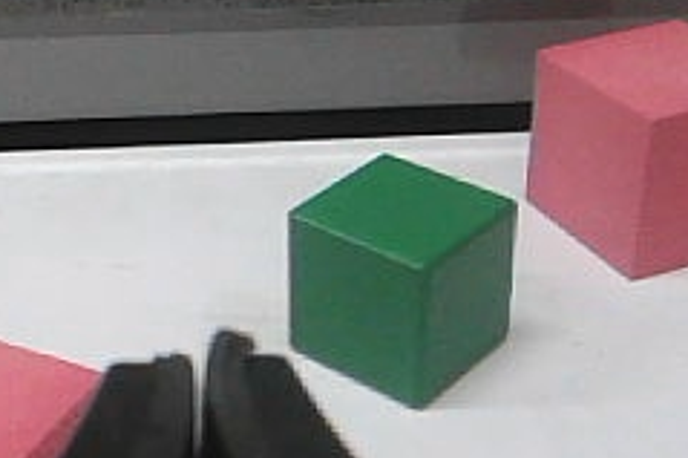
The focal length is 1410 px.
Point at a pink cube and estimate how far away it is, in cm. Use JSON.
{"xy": [663, 128], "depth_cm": 44.0}
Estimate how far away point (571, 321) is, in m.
0.445
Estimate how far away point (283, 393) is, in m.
0.113
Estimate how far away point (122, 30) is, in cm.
54.0
